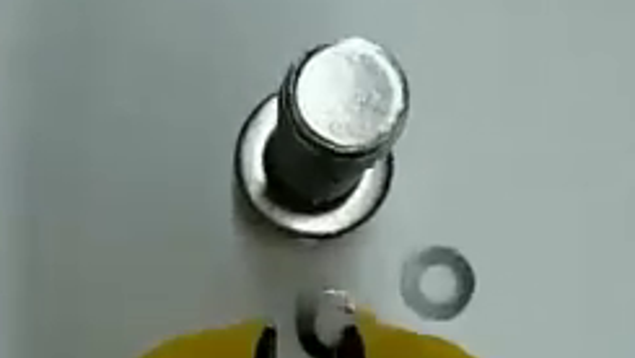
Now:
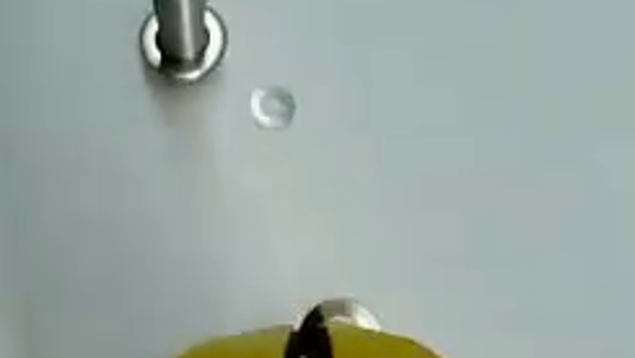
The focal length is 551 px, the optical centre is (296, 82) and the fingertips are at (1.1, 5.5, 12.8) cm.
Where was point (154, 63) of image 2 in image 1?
[252, 185]
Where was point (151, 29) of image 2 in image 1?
[259, 138]
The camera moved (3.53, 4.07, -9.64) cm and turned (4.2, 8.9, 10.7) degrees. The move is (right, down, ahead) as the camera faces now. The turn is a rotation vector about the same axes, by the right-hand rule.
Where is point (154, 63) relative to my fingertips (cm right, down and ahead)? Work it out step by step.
Same point in image 1: (252, 185)
Lens distortion: small
Without the rotation = (252, 185) rotated by (-4.2, -8.9, -10.7) degrees = (188, 245)
Shift in y = 245 - 63 = 182 px
Pixels from centre = 245 - 82 = 163 px
Depth = (focal length · move down - pixels from centre · move ahead) / shift = (551 · 4.07 - 163 · (-9.64)) / 182 = (2242.57 - (-1571.32)) / 182 = 3813.89 / 182 = 21.0 cm
Right of the camera = (x - centre x) · depth / focal length = (154 - 296) · 21.0 / 551 = -5.4 cm
Down from the camera = (y - centre y) · depth / focal length = (63 - 82) · 21.0 / 551 = -0.7 cm
Offset = (right, down, depth) - fingertips = (-5.4, -0.7, 21.0) - (1.1, 5.5, 12.8) = (-6.5, -6.2, 8.2) cm
Would the fingertips close on that exact spot? no
